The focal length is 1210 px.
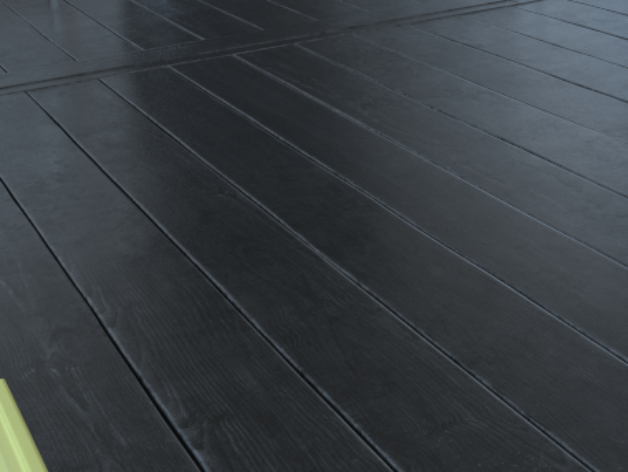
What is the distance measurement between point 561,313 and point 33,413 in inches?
26.8

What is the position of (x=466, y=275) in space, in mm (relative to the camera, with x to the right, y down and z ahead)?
(223, 56, 1786)

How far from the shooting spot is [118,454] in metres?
1.44

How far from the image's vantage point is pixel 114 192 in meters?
2.23

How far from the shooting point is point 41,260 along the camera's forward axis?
6.47 ft

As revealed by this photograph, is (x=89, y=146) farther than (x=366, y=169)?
Yes

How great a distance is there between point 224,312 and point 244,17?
6.34ft

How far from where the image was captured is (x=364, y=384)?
1527 millimetres

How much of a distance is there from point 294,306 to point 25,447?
1.06 metres

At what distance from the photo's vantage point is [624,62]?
278 centimetres

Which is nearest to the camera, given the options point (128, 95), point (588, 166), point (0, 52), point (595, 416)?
point (595, 416)

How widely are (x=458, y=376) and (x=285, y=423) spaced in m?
0.22

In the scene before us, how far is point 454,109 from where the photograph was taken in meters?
2.54

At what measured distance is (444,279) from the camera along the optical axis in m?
1.78

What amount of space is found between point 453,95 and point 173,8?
4.47 ft

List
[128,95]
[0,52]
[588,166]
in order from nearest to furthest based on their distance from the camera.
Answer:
[588,166]
[128,95]
[0,52]

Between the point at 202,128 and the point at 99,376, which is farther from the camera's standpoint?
the point at 202,128

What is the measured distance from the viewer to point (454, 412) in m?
1.45

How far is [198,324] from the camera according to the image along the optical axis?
5.63 feet

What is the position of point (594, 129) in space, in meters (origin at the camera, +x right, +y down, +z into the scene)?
(0.55, -0.20, 2.35)

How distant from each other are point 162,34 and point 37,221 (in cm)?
137

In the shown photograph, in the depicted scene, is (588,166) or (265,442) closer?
(265,442)

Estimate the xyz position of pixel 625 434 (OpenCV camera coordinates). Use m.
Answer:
(0.35, 0.22, 1.38)
